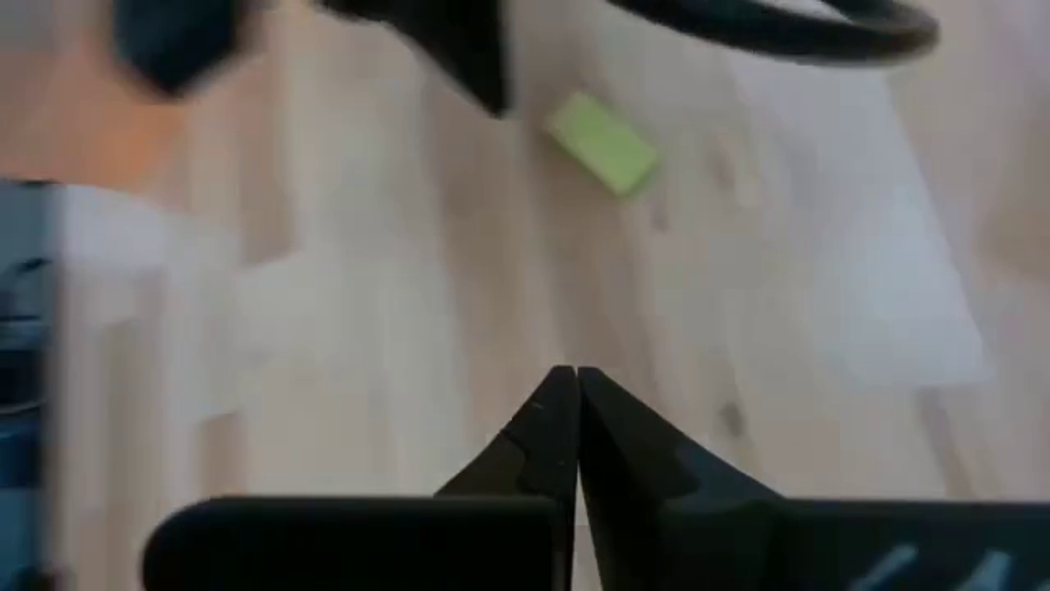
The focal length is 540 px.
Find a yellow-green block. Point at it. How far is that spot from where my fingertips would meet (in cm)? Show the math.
Where the fingertips would meet: pixel (576, 388), depth ≈ 10.9 cm
Yellow-green block: pixel (588, 130), depth ≈ 22.3 cm
Forward = object depth - fingertip depth = 22.3 - 10.9 = 11.4 cm
Right of the fingertips ≈ 1.6 cm
Down from the fingertips ≈ -8.8 cm
Total distance = sqrt(forward^2 + right^2 + down^2) = sqrt(11.4^2 + 1.6^2 + (-8.8)^2) = 14.5 cm
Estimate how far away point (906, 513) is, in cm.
3.5
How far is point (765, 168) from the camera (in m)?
0.192
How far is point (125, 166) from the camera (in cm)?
34.3
